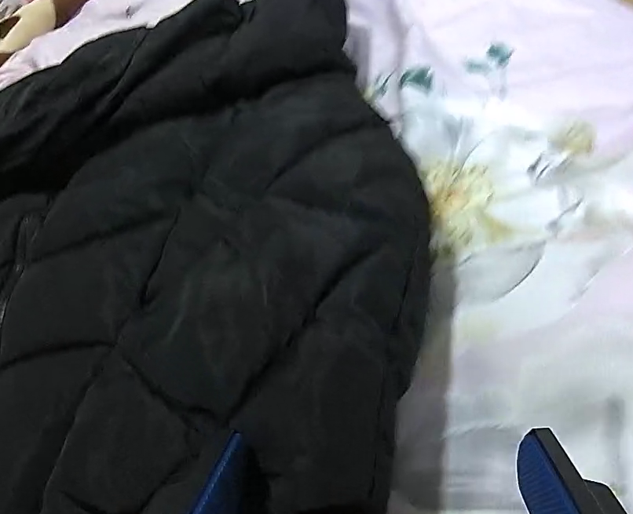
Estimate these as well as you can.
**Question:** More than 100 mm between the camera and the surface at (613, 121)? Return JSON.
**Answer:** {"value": true}

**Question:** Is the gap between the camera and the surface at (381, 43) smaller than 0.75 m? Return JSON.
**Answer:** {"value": true}

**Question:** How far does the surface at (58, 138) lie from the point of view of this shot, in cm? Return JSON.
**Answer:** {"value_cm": 34}

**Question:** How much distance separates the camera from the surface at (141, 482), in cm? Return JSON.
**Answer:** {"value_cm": 14}

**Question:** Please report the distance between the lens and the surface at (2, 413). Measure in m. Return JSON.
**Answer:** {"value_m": 0.19}

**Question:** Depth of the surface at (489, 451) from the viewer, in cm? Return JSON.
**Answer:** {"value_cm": 14}

